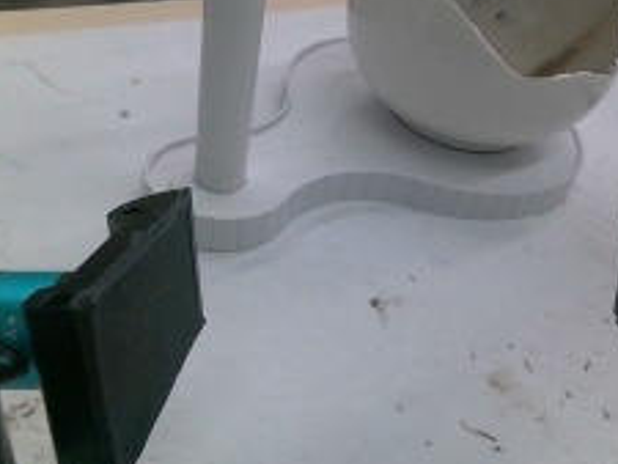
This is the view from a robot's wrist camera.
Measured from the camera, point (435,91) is 0.254 m away.
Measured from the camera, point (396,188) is 0.269 m away.
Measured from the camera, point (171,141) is 0.256 m away.
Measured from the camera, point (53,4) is 1.863 m away.
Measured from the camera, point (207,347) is 0.196 m away.
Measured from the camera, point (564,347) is 0.220 m away.
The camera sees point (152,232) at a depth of 0.090 m.
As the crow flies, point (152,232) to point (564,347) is 0.182 m.
